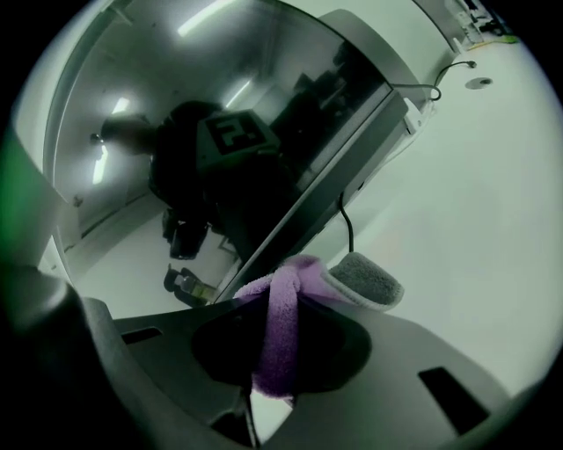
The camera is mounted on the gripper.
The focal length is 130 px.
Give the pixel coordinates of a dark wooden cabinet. No dark wooden cabinet in view.
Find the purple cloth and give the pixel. (283, 330)
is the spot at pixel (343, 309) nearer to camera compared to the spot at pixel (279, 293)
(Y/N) Y.
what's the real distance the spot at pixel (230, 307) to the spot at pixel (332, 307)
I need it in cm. 6.1
